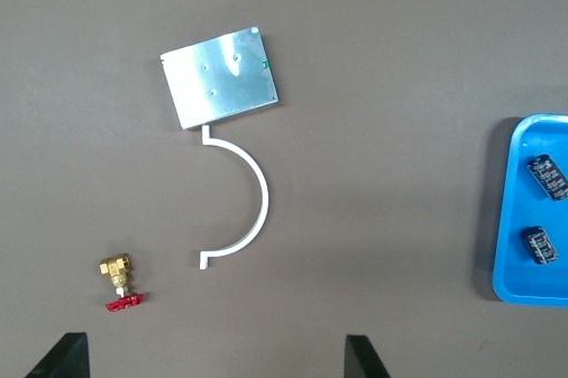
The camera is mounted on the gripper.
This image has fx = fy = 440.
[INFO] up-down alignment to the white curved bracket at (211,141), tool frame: up 9.5cm
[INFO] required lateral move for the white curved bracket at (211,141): left
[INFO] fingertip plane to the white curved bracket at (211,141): 42.6cm
